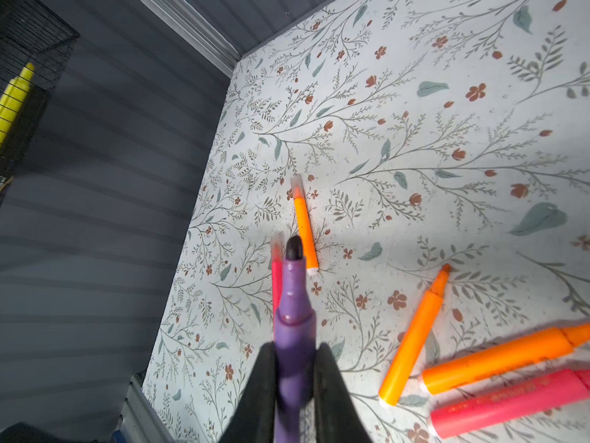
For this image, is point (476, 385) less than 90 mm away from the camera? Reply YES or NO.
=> NO.
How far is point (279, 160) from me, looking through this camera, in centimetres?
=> 40.1 cm.
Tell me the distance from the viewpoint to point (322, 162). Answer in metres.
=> 0.340 m.
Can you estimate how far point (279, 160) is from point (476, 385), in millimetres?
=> 339 mm.
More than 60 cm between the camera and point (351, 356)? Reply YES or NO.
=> NO.
